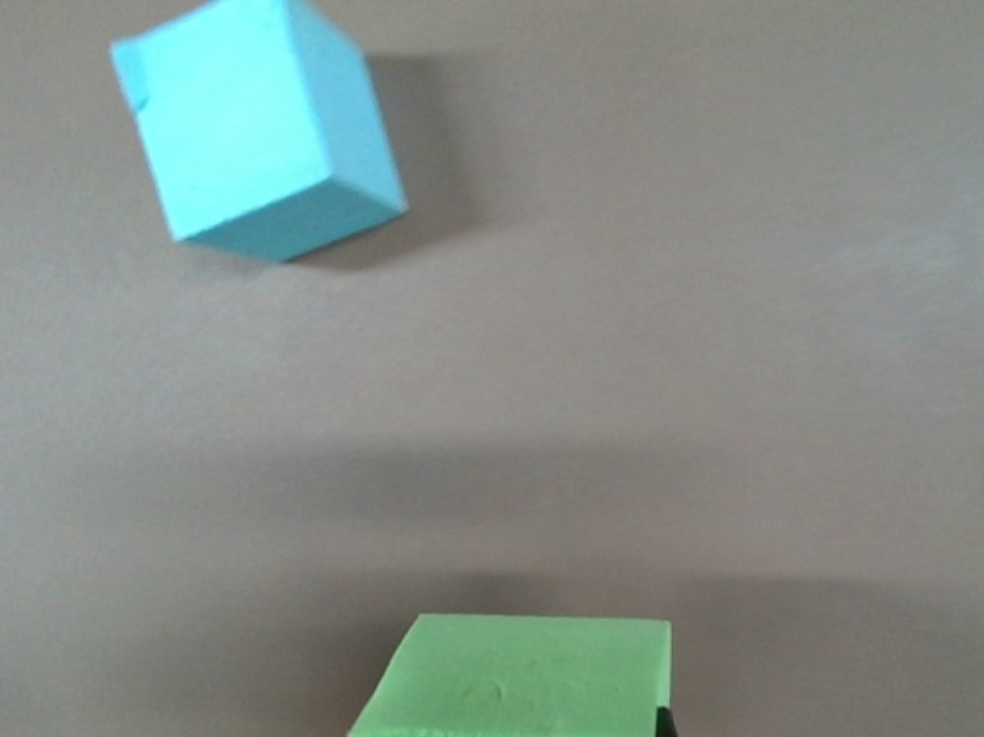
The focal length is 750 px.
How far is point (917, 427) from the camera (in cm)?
25.2
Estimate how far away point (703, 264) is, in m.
0.260
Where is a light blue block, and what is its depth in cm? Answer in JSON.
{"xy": [247, 92], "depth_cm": 22.5}
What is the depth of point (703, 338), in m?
0.263
